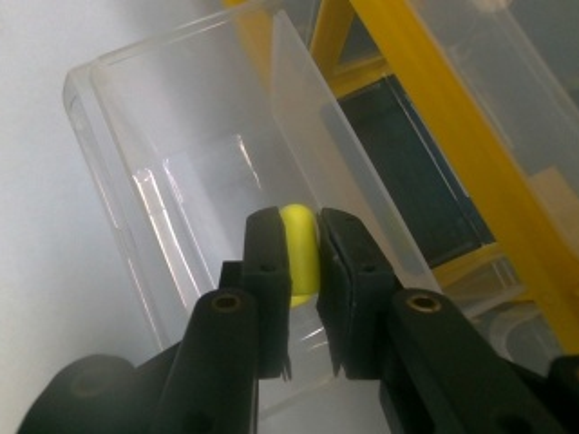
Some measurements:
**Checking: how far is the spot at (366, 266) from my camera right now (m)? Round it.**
0.07 meters.

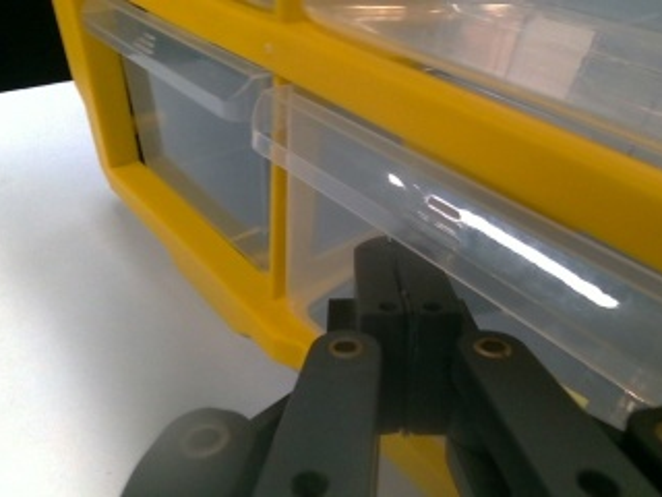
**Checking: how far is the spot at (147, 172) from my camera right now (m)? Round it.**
0.22 meters.

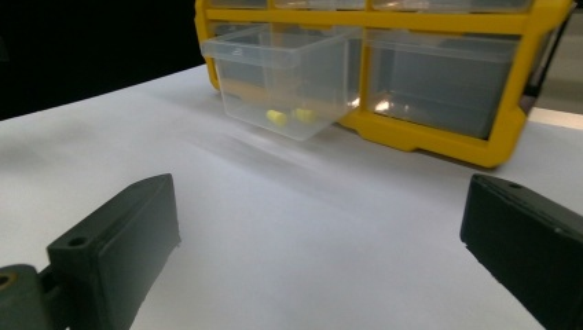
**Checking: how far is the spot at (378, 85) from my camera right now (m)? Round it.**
0.29 meters.

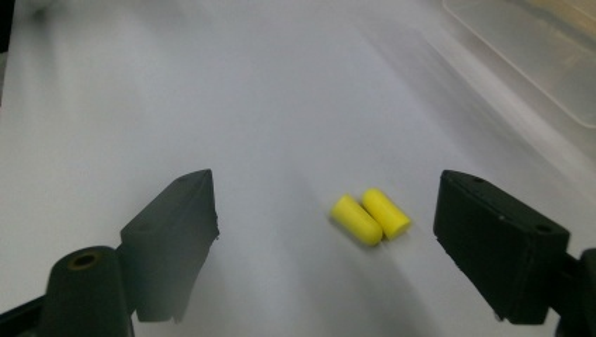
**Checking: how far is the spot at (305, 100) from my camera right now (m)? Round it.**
0.19 meters.

